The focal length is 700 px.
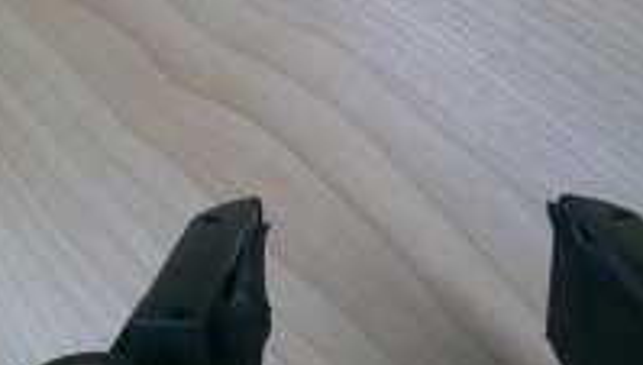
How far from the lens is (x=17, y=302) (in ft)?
0.514

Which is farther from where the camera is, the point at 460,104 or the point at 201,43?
the point at 201,43

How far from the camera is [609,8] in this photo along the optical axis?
151 mm

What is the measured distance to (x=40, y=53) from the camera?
0.186 meters

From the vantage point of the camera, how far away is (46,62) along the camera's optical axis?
184 millimetres

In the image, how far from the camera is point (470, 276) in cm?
13.5

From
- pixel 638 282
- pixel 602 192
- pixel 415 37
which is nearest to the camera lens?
pixel 638 282

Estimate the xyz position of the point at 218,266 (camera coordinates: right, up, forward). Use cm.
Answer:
(-1.2, -1.0, 8.3)

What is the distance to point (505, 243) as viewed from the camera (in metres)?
0.136

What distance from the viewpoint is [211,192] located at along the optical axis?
156 mm

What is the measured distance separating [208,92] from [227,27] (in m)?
0.018

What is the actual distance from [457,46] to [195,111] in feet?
0.203

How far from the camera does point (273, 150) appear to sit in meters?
0.157

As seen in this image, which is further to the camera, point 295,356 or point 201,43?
point 201,43

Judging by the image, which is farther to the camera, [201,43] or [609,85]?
[201,43]

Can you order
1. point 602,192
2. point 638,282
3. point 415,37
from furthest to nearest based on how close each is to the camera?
point 415,37 > point 602,192 > point 638,282

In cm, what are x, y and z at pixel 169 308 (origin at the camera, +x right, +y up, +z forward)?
(-1.6, -1.3, 7.4)

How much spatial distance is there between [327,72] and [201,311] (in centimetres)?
9.8

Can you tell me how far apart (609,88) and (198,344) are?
0.357 feet

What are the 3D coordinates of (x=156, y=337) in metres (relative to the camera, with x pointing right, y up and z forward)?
(-0.016, -0.016, 0.071)

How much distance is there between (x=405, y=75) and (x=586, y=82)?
3.9 centimetres

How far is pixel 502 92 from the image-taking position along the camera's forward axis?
0.149 meters
